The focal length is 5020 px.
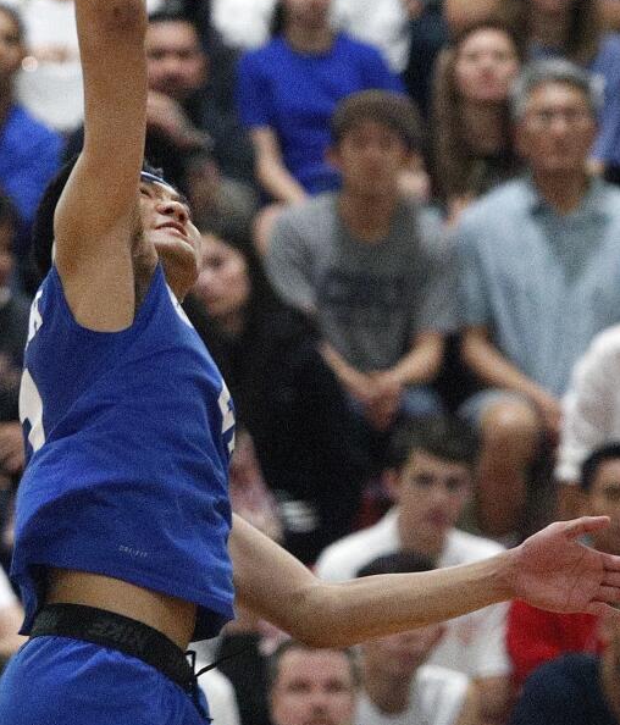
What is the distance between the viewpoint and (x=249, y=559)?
7.96 metres

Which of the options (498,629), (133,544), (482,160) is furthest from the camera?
(482,160)

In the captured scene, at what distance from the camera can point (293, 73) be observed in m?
18.8

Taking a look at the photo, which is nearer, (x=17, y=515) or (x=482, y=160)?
(x=17, y=515)

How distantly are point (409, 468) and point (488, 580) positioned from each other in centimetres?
744

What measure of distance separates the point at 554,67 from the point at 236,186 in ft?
3.94

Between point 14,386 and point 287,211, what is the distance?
1990 millimetres

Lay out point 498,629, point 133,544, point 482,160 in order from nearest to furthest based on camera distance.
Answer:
point 133,544, point 498,629, point 482,160

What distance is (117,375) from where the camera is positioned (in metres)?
7.12

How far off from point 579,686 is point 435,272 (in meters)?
3.89

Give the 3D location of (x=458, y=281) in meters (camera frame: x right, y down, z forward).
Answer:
(0.51, -0.28, 17.36)

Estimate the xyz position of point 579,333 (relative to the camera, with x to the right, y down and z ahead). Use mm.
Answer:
(923, -98, 17207)

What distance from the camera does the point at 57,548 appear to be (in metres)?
7.14

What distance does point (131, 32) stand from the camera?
693 cm

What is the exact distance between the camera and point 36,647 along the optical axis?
7134 mm

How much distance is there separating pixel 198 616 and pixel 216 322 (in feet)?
27.8

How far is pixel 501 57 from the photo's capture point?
713 inches

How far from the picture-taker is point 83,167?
22.8ft

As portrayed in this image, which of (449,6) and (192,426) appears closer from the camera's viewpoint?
(192,426)

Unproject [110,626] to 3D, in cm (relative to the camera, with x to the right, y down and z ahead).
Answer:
(-28, 37, 710)

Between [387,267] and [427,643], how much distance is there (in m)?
3.41

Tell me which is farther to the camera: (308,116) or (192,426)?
(308,116)

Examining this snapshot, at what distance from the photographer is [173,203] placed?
758 cm
